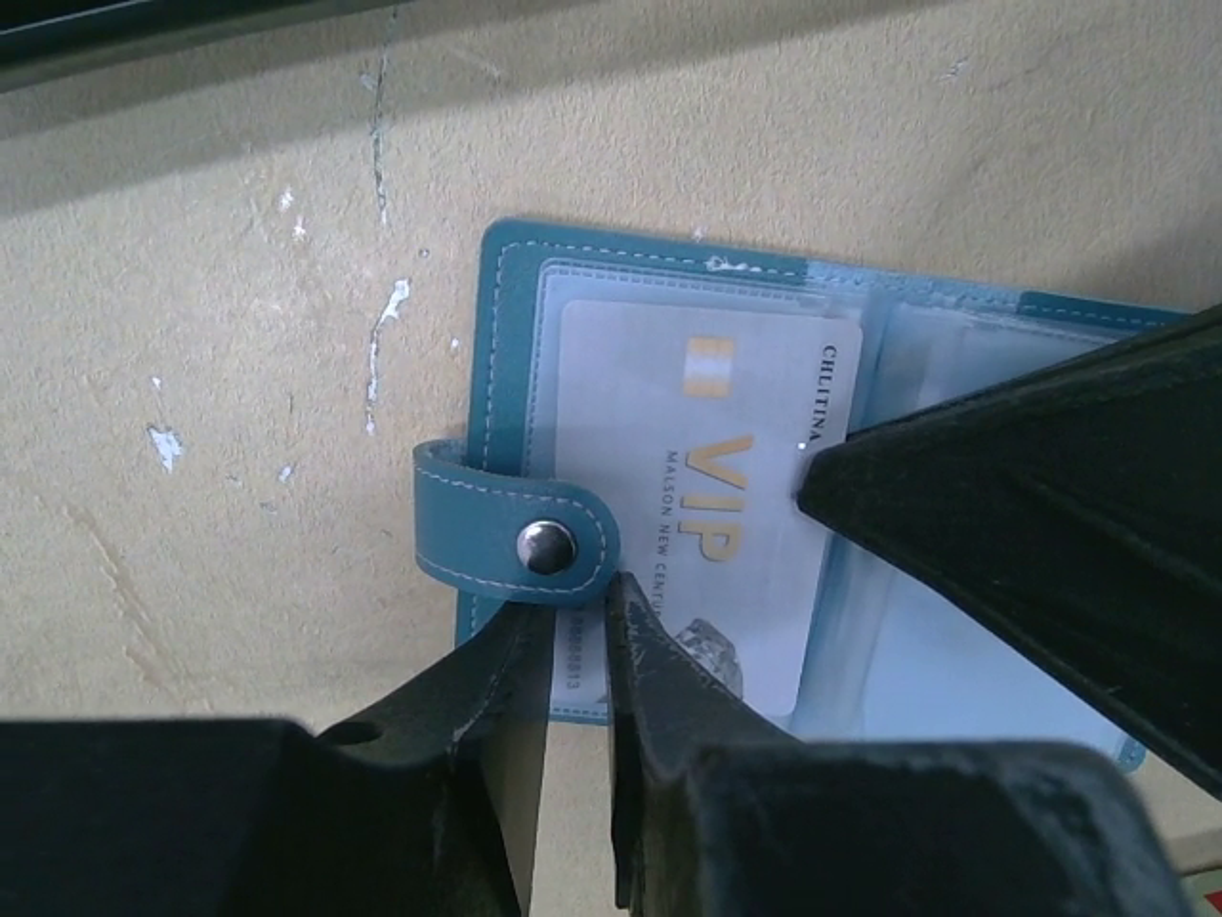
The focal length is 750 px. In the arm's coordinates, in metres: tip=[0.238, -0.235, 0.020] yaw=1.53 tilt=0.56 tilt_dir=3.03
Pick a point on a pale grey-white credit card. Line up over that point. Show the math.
Pale grey-white credit card: pixel (694, 411)
Where the gripper would land: (579, 573)
Error right in the picture: about 0.023 m
Error up in the picture: about 0.036 m
Picture right, in the arm's axes = (cos(yaw), sin(yaw)) = (cos(1.53), sin(1.53)) = (0.041, 0.999)
Picture up, in the arm's axes = (-sin(yaw), cos(yaw)) = (-0.999, 0.041)
Move = error right * picture right + error up * picture up = 0.023 * (0.041, 0.999) + 0.036 * (-0.999, 0.041) = (-0.035, 0.024) m
Goal = tip + move = (0.238, -0.235) + (-0.035, 0.024) = (0.203, -0.211) m
Length of the move = sqrt((-0.035)^2 + 0.024^2) = 0.042 m
Lined up before the move (within 0.02 m)? 0.042 >= 0.02, so no
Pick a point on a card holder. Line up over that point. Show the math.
Card holder: pixel (587, 310)
Where the gripper would land: (579, 573)
Error right in the picture: about 0.003 m
Error up in the picture: about 0.055 m
Picture right, in the arm's axes = (cos(yaw), sin(yaw)) = (cos(1.53), sin(1.53)) = (0.041, 0.999)
Picture up, in the arm's axes = (-sin(yaw), cos(yaw)) = (-0.999, 0.041)
Move = error right * picture right + error up * picture up = 0.003 * (0.041, 0.999) + 0.055 * (-0.999, 0.041) = (-0.055, 0.005) m
Goal = tip + move = (0.238, -0.235) + (-0.055, 0.005) = (0.183, -0.230) m
Length of the move = sqrt((-0.055)^2 + 0.005^2) = 0.055 m
Lined up before the move (within 0.02 m)? 0.055 >= 0.02, so no
